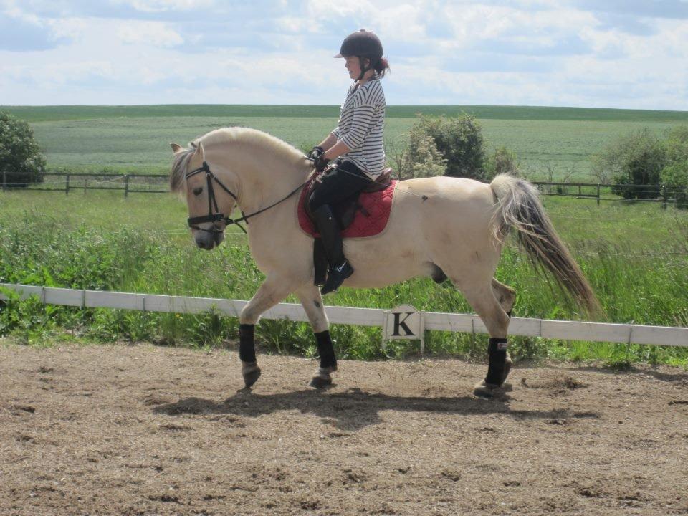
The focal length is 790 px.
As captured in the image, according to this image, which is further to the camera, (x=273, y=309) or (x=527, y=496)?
(x=273, y=309)

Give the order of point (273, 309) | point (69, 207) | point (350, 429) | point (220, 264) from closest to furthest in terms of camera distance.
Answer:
point (350, 429) → point (273, 309) → point (220, 264) → point (69, 207)

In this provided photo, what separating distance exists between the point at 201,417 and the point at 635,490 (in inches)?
119

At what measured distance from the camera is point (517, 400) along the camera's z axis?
21.2 feet

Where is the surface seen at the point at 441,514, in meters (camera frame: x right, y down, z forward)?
(0.49, 1.29, 3.98)

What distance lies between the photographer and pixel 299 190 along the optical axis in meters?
6.78

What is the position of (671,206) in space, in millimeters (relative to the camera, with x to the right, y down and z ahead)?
(13559, -2149, 32781)

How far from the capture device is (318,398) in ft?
21.1

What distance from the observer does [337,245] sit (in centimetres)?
648

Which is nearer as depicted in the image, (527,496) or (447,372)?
(527,496)

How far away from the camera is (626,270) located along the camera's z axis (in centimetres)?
918

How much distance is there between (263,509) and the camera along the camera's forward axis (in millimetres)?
4066

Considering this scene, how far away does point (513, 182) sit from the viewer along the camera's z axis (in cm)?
655

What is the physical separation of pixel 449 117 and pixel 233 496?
43104mm

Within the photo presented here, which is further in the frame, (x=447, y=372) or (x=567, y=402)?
(x=447, y=372)

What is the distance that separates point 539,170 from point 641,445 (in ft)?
172

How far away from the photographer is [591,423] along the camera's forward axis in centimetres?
573

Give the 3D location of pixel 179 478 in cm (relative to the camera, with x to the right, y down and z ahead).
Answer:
(-92, 123, 442)

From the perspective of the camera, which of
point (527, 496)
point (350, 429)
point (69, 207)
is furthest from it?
point (69, 207)

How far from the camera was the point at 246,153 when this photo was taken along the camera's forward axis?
22.3 ft

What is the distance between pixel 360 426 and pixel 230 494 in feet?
5.06

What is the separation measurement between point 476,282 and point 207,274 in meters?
4.52

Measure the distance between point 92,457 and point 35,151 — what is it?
47.1 meters
